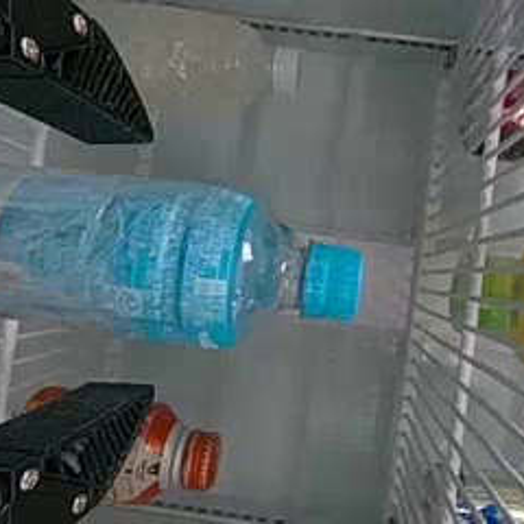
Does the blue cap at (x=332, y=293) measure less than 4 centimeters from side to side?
yes
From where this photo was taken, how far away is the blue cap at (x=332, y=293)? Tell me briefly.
Looks like 19.1 centimeters.
